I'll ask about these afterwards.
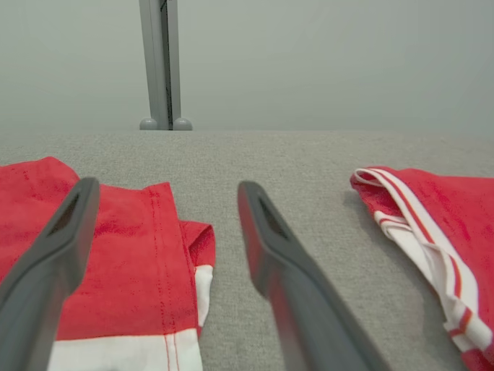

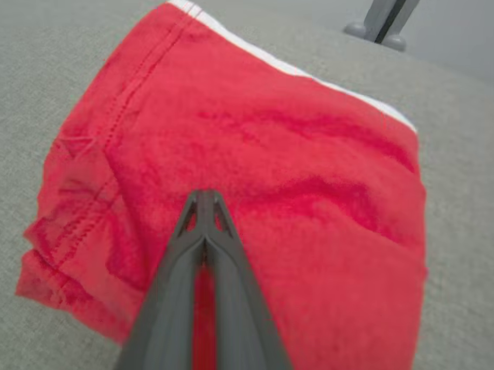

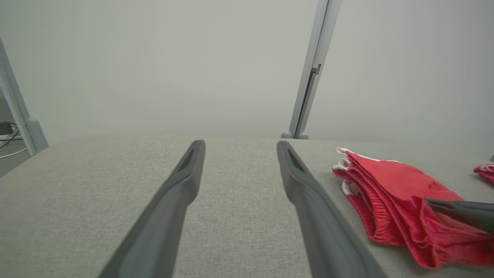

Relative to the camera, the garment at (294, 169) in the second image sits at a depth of 4.3in.
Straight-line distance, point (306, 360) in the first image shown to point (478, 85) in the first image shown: 31.1in.
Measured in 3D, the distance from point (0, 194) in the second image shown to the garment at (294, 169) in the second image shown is 6.2in.
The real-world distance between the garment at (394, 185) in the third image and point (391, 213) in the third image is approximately 2.0in.
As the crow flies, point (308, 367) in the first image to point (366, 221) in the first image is 9.7in.
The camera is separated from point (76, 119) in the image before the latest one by 4.1in.
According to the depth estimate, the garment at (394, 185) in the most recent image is 9.2in from the camera.
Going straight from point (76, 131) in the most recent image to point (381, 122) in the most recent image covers 48.6in.
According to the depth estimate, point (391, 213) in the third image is 7.9in from the camera.
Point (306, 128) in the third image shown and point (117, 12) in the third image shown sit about 29.8in from each other.
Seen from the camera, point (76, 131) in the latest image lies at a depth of 28.4in.
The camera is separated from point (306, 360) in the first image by 2.6in.
